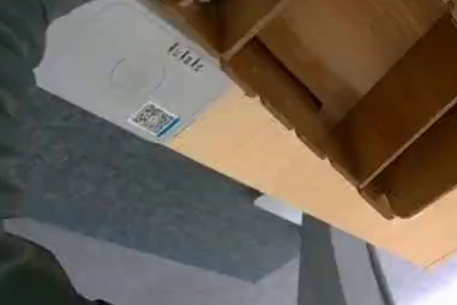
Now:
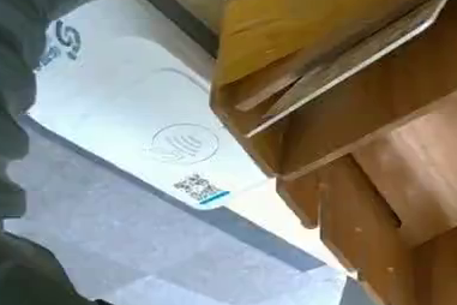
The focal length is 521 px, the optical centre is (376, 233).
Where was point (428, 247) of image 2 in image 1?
[346, 123]
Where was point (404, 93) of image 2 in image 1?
out of view
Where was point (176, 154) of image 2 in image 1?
[133, 85]
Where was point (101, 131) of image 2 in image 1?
[68, 73]
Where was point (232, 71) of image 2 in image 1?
out of view
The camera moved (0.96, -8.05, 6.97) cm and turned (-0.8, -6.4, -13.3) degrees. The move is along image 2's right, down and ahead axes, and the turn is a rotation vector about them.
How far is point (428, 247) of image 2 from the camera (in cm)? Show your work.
Match in image 1: (346, 123)
Lens distortion: small
Corrected for the turn = (346, 123) rotated by (0.8, 6.4, 13.3) degrees = (431, 118)
Disparity in y = 118 - 247 = -129 px
Pixels from centre = 118 - 233 = -115 px
Depth = (focal length × move down - pixels from centre × move ahead) / disparity = (521 × (-8.05) - (-115) × 6.97) / (-129) = (-4194.05 - (-801.55)) / (-129) = -3392.5 / (-129) = 26.3 cm
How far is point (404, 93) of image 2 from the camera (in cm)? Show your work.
Match in image 1: out of view, so can't triangulate
Depth by eye ≈ 16.4 cm
